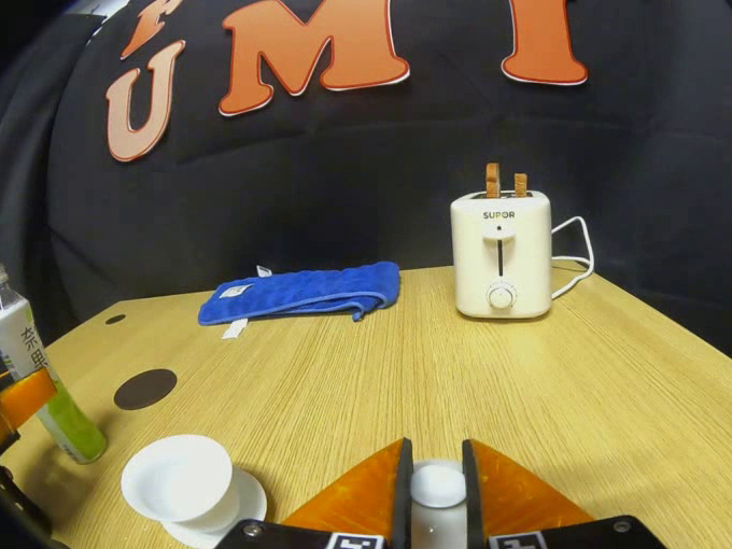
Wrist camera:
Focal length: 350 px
Q1. Which is farther from the spot the photo was taken from, the dark round coaster near <146, 389> or the small white lid near <438, 487>? Use a full sentence.
A1. Of the dark round coaster near <146, 389> and the small white lid near <438, 487>, the one sitting further away is the dark round coaster.

Q2. Which is farther from the spot the photo was taken from, the teacup near <177, 476> or the folded blue cloth near <300, 292>? Use a full sentence.
A2. Of the teacup near <177, 476> and the folded blue cloth near <300, 292>, the one sitting further away is the folded blue cloth.

Q3. Which is farther from the spot the photo was taken from, pixel <370, 410> or the cream toaster near <501, 253>? Use a full sentence.
A3. Of pixel <370, 410> and the cream toaster near <501, 253>, the one sitting further away is the cream toaster near <501, 253>.

Q4. Which is farther from the spot the photo was taken from, pixel <473, 410> or pixel <546, 166>? Use a full sentence.
A4. Of pixel <473, 410> and pixel <546, 166>, the one sitting further away is pixel <546, 166>.

Q5. Which is farther from the spot the photo was taken from, pixel <372, 534> or pixel <454, 412>? Use a full sentence.
A5. Of pixel <372, 534> and pixel <454, 412>, the one sitting further away is pixel <454, 412>.

Q6. How far does pixel <438, 411> lie from the point of view of this shot? Use a full sentence.
A6. From the lens, pixel <438, 411> is about 246 mm away.

Q7. How much is the distance from the dark round coaster near <146, 389> to the cream toaster near <501, 253>? Use a full sentence.
A7. From the dark round coaster near <146, 389> to the cream toaster near <501, 253> it is 458 mm.

